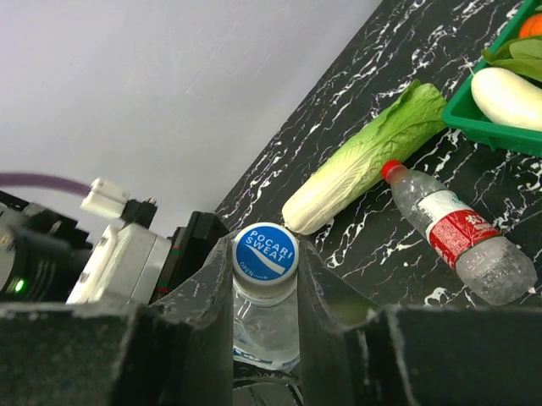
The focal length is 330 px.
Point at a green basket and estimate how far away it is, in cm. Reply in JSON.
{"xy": [461, 114], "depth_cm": 42.9}
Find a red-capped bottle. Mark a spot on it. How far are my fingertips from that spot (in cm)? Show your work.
Where the fingertips would meet: pixel (270, 249), depth ≈ 14.9 cm
Red-capped bottle: pixel (488, 262), depth ≈ 32.0 cm
Forward = object depth - fingertip depth = 32.0 - 14.9 = 17.1 cm
Right of the fingertips ≈ 21.0 cm
Down from the fingertips ≈ 3.5 cm
Distance = √(forward² + right² + down²) = √(17.1² + 21.0² + 3.5²) = 27.3 cm
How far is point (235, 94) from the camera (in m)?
0.765
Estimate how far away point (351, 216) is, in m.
0.535
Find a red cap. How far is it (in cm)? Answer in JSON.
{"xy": [392, 164], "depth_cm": 47.1}
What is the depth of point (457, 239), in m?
0.346
